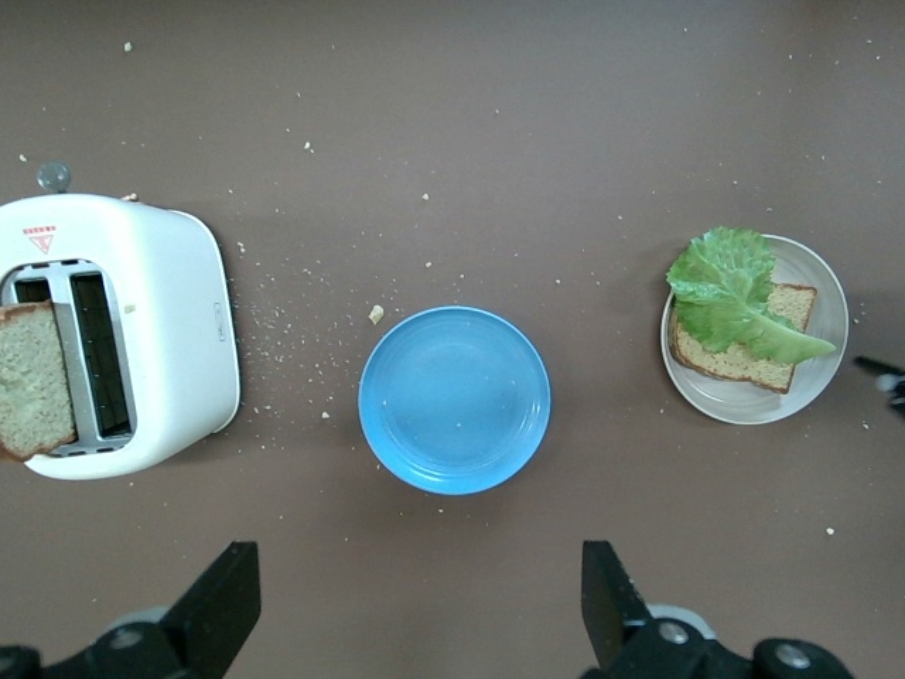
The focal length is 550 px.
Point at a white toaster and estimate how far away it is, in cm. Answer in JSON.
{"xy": [130, 272], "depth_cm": 41.0}
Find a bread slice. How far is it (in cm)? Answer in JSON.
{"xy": [36, 402], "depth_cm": 39.0}
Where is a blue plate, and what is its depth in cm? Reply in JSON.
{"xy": [454, 395], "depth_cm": 58.4}
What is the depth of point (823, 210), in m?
0.575
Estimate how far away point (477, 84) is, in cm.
55.5
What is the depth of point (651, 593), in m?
0.617
